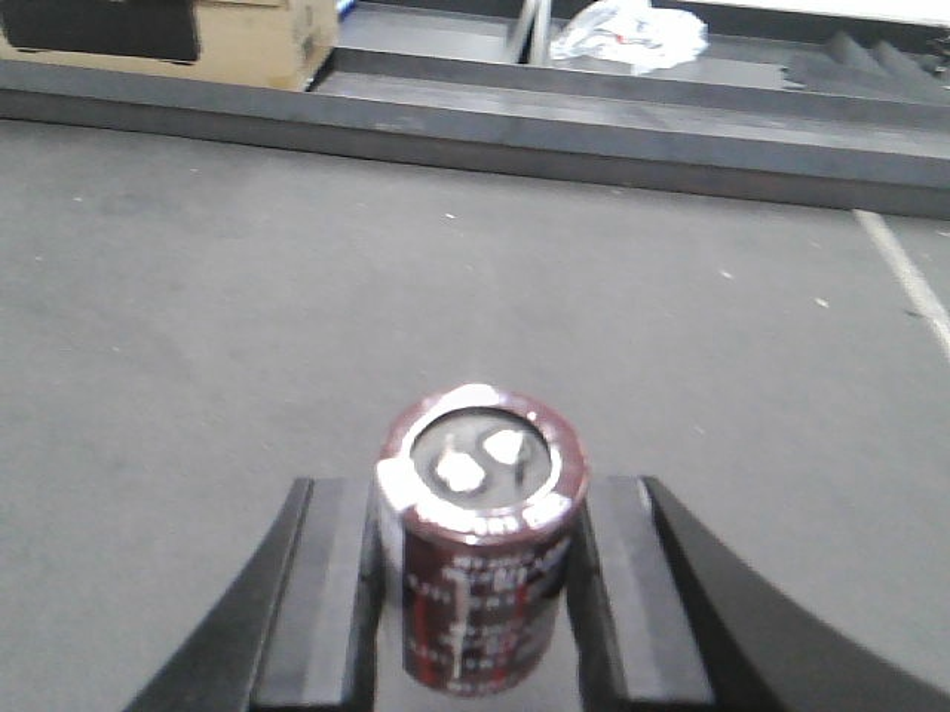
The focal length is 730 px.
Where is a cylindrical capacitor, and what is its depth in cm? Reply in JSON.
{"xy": [480, 467], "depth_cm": 10.8}
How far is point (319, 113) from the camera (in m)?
0.880
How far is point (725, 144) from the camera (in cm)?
89.4
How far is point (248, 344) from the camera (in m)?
0.638
